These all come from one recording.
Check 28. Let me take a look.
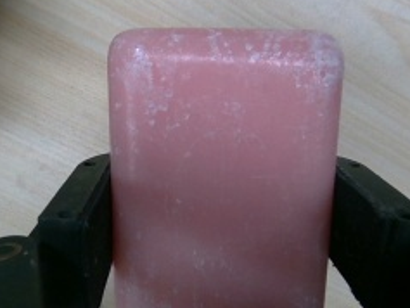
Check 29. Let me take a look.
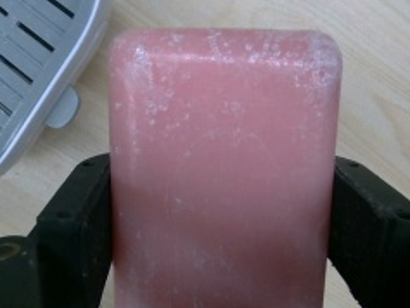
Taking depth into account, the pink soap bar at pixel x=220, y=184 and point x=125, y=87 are 2.8 cm apart.
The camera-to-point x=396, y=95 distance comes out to 21.4 cm.
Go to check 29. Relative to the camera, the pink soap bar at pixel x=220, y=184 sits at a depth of 8.1 cm.
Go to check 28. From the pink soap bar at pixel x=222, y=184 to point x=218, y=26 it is 11.2 cm.
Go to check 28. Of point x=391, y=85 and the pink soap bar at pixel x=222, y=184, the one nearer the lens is the pink soap bar at pixel x=222, y=184.
